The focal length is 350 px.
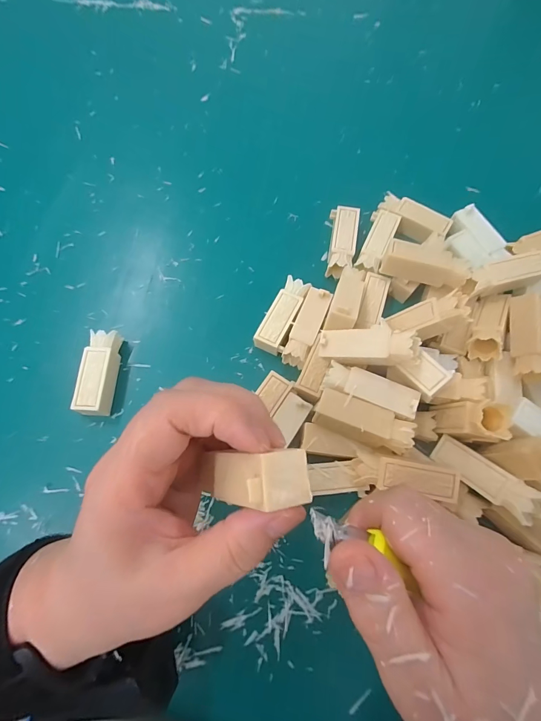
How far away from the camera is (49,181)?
0.329 metres

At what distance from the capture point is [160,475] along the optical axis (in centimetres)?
12.5

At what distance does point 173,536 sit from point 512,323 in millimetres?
260

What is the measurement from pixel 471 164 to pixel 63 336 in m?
0.409

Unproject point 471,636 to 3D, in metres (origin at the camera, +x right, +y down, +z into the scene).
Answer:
(0.065, 0.090, 0.115)

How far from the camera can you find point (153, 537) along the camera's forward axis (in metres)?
0.128

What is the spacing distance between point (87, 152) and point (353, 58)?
0.309 m

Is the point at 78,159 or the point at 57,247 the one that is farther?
the point at 78,159

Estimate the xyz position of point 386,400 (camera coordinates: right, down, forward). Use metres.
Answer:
(0.075, 0.026, 0.227)

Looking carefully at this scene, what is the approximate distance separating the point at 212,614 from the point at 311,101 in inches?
18.24

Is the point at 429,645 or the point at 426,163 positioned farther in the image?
the point at 426,163

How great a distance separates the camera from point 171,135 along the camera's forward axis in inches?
13.91

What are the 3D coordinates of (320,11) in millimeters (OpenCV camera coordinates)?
(60, -416, 420)

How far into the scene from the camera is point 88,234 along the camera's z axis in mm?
312

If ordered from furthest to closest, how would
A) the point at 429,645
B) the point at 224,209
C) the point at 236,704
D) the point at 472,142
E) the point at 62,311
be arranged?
the point at 472,142 > the point at 224,209 > the point at 62,311 > the point at 236,704 > the point at 429,645

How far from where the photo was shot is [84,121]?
357 mm

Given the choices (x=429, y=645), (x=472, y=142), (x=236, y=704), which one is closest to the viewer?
(x=429, y=645)

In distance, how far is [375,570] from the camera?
118mm

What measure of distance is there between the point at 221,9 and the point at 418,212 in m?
0.368

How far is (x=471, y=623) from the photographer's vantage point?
4.54 inches

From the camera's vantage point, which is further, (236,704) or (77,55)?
(77,55)

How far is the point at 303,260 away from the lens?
30.8 centimetres

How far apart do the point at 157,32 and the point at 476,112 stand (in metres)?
0.369
